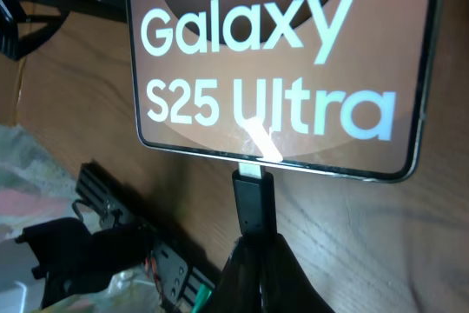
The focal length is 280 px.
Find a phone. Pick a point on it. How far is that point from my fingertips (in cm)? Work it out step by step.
Where the fingertips would meet: pixel (252, 258), depth ≈ 9.5 cm
Phone: pixel (281, 83), depth ≈ 6.5 cm
Forward = object depth - fingertip depth = 6.5 - 9.5 = -3.0 cm
Right of the fingertips ≈ 0.7 cm
Down from the fingertips ≈ -5.1 cm
Distance = √(forward² + right² + down²) = √((-3.0)² + 0.7² + (-5.1)²) = 6.0 cm
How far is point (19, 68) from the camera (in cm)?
66.2
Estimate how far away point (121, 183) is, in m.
0.48
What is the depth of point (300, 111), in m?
0.07
